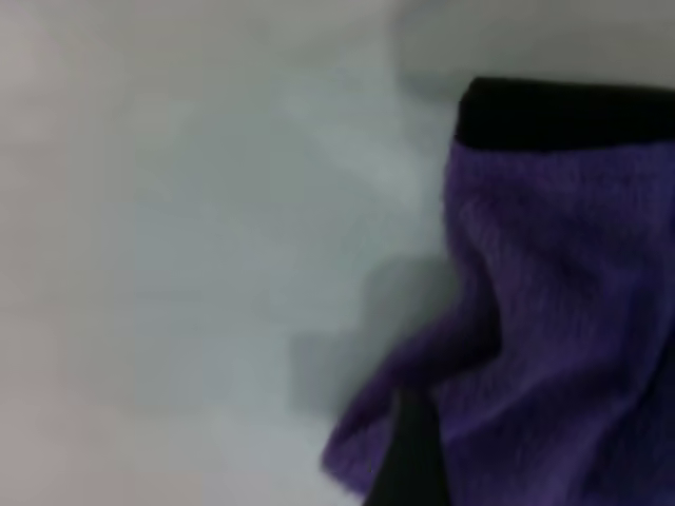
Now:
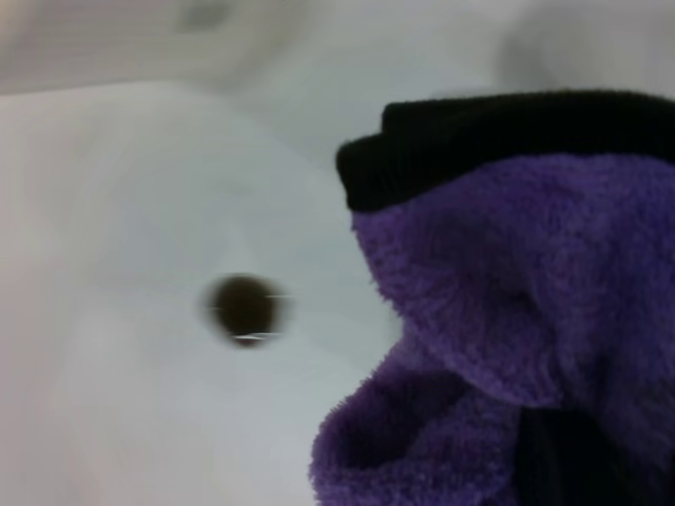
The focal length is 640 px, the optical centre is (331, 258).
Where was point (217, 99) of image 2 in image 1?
out of view
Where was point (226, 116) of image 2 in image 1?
out of view
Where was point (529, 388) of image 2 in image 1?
moved
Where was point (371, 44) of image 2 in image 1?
out of view
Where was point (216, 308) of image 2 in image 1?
out of view
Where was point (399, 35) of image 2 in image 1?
out of view
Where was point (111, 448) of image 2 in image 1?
out of view
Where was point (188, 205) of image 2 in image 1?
out of view
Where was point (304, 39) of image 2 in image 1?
out of view
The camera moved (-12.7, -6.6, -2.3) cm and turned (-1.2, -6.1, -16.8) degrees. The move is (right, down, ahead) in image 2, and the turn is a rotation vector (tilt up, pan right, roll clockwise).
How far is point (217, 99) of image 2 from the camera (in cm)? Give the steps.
Same point in image 1: out of view, so can't triangulate
Depth ~ 20.8 cm
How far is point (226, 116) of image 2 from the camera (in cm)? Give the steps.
Same point in image 1: out of view, so can't triangulate
Depth ~ 20.9 cm
